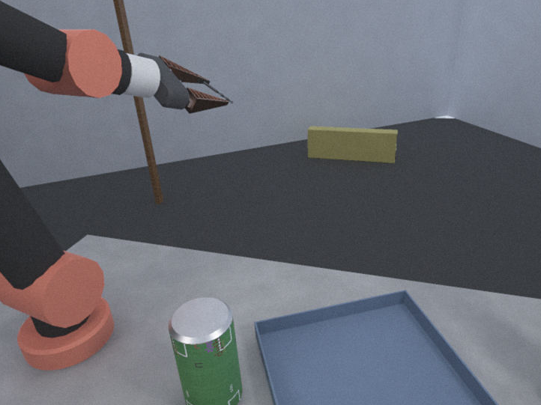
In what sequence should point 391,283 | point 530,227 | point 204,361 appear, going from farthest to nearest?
point 530,227 > point 391,283 > point 204,361

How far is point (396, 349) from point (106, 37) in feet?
1.84

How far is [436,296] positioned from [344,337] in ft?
0.55

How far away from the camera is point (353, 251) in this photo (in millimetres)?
2269

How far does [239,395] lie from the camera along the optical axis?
0.46 metres

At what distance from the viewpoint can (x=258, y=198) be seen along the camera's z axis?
2919 millimetres

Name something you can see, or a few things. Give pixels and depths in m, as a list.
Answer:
- can (207, 357): 0.405 m

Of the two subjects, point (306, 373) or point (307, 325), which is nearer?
point (306, 373)

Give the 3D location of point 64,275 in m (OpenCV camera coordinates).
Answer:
(-0.244, 0.087, 0.492)

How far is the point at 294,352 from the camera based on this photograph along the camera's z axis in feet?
1.72

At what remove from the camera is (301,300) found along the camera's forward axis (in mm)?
613

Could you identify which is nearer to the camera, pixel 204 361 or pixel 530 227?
pixel 204 361

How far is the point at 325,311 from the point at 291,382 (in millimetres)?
112

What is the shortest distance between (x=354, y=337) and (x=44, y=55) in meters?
0.52

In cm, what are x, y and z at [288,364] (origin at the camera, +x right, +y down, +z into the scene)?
(2.3, 20.1, 50.7)

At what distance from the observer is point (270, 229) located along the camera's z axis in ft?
8.32

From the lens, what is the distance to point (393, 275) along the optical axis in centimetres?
206.8

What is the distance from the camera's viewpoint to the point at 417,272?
6.796 ft
